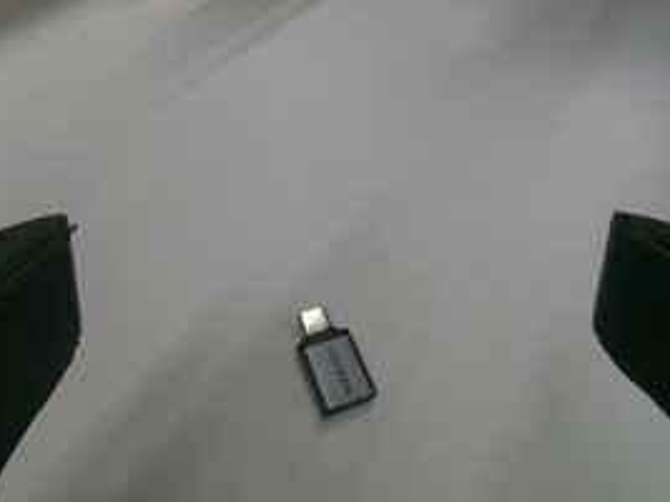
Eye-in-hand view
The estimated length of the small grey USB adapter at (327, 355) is 3 cm.
